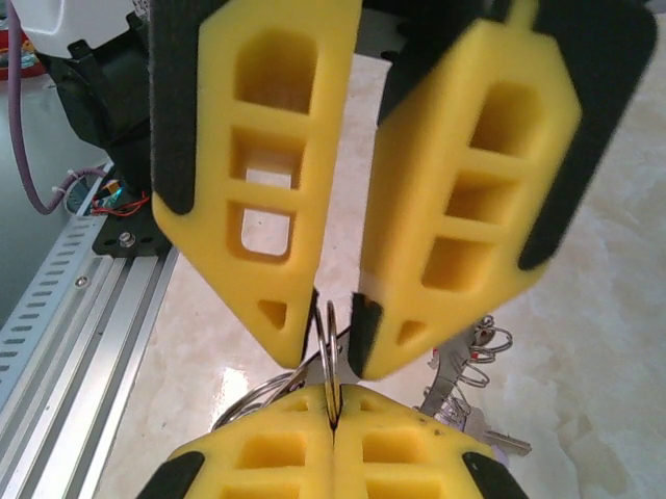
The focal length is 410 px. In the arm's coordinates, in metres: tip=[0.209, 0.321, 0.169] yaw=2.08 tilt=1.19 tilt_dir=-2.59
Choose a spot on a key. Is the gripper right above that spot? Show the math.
Key: at (477, 428)
Going straight down, the gripper lands at: (335, 408)
Error right in the picture ≈ 0.063 m
Error up in the picture ≈ 0.043 m (measured parallel to the ground, though from here the point appears below the landing spot)
Picture right, in the arm's axes = (cos(yaw), sin(yaw)) = (cos(2.08), sin(2.08)) = (-0.487, 0.873)
Picture up, in the arm's axes = (-sin(yaw), cos(yaw)) = (-0.873, -0.487)
Move = error right × picture right + error up × picture up = 0.063 × (-0.487, 0.873) + 0.043 × (-0.873, -0.487) = (-0.068, 0.034) m
Goal = tip + move = (0.209, 0.321) + (-0.068, 0.034) = (0.141, 0.355) m
Distance to move = √((-0.068)² + 0.034²) = 0.076 m
Lined up (within 0.02 m)? 0.076 ≥ 0.02, so no
